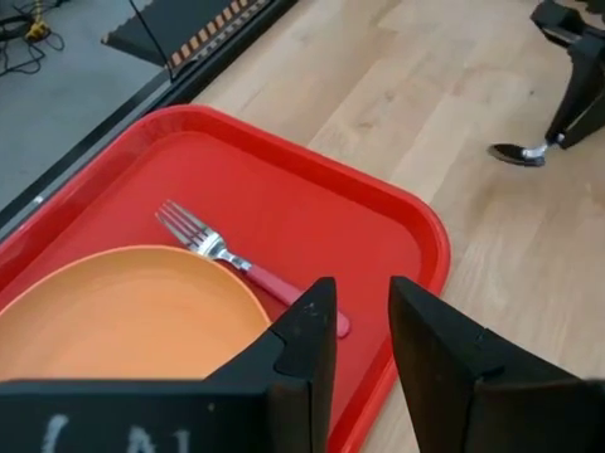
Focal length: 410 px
Query: Which is at a greater distance from the camera, the point at 461,434 or the plate at 96,313?
Result: Farther: the plate at 96,313
Query: distance camera the point at 561,198
Result: 36.5 cm or so.
Query: Between the point at 411,220 and the plate at 96,313, how far is it?
Result: 27.9 cm
Query: am i right that the point at 204,25 is further from camera than the point at 305,287
Result: yep
Query: From where the camera stands, is the point at 411,220 or the point at 241,159 closer?
Result: The point at 411,220 is closest.
